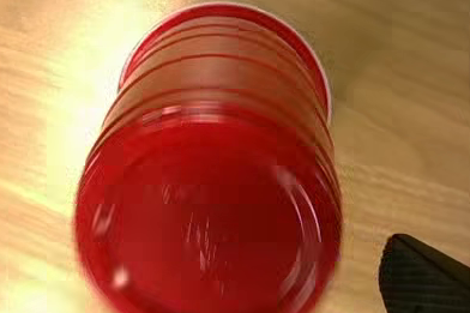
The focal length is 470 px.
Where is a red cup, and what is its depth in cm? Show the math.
Location: (208, 216)
Endpoints: (83, 175), (335, 175)
Size in pixels = 335 - 83 = 252 px
True size ≈ 5.7 cm
Distance = focal length × true size / size in pixels = 470 × 5.7 / 252 = 10.6 cm
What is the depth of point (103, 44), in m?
0.21
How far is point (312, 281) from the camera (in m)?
0.10
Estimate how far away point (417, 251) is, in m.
0.07
